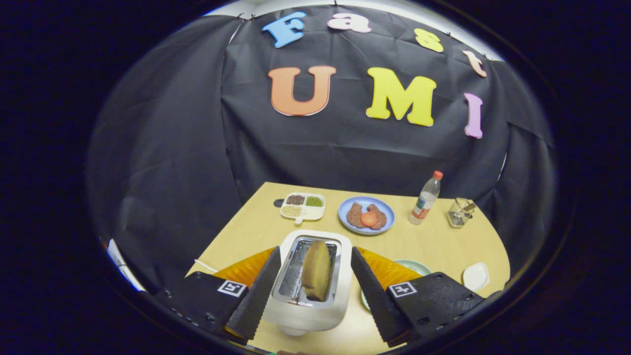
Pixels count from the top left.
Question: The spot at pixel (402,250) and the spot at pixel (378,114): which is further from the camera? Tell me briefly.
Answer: the spot at pixel (378,114)

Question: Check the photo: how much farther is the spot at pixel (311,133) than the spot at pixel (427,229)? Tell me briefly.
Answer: About 24.3 centimeters.

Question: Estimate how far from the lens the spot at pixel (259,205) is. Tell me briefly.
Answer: Maybe 58.1 centimeters.

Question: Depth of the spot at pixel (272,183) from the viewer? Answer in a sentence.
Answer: The camera is 74.3 centimeters from the spot at pixel (272,183).

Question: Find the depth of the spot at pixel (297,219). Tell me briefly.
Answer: About 50.0 centimeters.

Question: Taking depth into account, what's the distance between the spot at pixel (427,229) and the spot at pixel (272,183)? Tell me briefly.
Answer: ~71.9 centimeters

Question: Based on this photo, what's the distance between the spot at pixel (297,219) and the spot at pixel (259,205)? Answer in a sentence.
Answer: The distance is about 18.4 centimeters.

